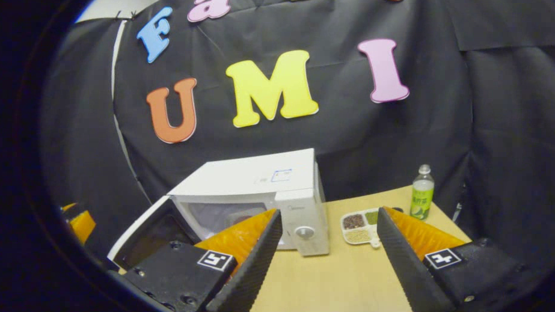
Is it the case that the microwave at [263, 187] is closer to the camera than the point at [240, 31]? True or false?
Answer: True.
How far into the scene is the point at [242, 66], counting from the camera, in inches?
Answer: 28.5 in.
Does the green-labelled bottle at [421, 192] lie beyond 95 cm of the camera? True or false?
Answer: False.
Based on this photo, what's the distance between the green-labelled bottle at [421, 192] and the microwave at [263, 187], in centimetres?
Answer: 41.6 cm.
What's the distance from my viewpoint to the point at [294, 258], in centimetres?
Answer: 47.3 cm.
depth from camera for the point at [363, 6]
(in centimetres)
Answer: 52.5 cm.
